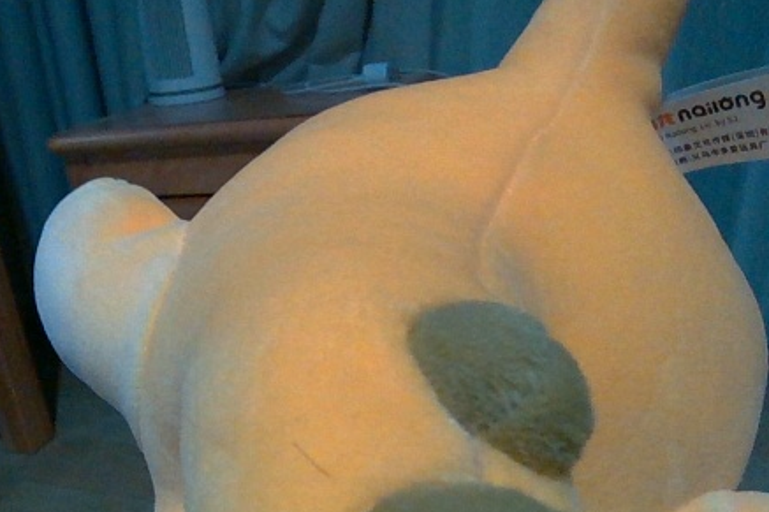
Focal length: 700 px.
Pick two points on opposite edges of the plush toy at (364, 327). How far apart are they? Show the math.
True size ≈ 15.4 cm
Edges: (48, 329), (760, 325)
Size in pixels = √((760 - 48)² + (329 - 325)²) = 712 px
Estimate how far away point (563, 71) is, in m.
0.15
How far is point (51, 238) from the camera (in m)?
0.17
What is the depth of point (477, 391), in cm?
6.7
